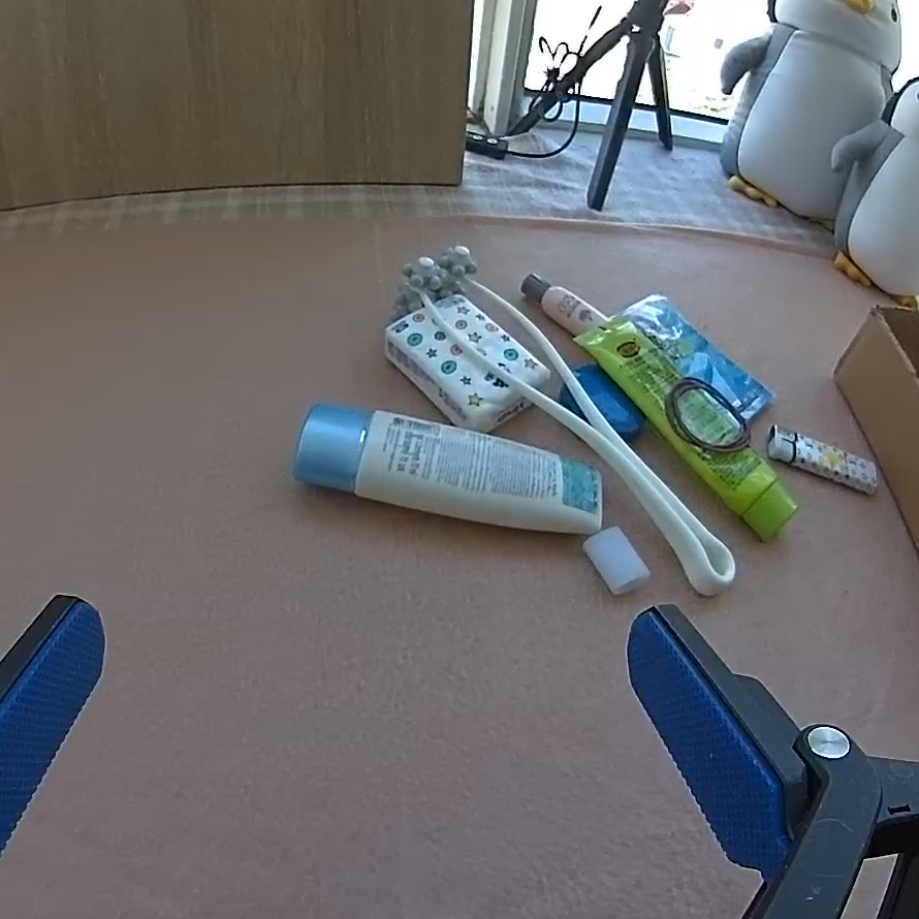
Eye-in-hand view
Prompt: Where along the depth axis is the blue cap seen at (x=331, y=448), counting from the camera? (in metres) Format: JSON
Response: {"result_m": 0.282}

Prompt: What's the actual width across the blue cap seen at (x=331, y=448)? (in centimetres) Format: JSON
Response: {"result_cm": 2.9}

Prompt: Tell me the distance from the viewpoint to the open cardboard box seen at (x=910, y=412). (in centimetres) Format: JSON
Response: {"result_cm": 28.1}

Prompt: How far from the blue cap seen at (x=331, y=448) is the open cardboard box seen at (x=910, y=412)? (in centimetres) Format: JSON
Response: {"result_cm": 34.4}

